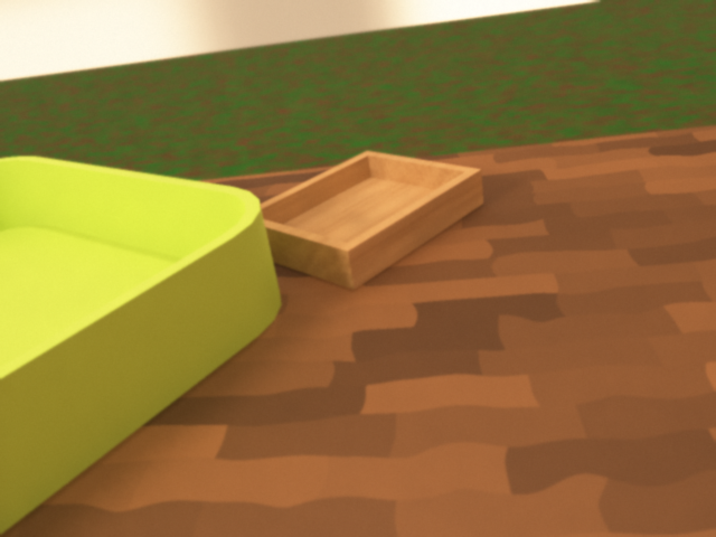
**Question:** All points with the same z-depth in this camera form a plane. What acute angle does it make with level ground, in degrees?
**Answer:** 62

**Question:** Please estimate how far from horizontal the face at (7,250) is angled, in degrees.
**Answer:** 0

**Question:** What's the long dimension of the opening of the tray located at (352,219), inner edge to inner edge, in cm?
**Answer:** 7.3

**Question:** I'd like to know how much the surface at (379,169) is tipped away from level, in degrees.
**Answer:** 90

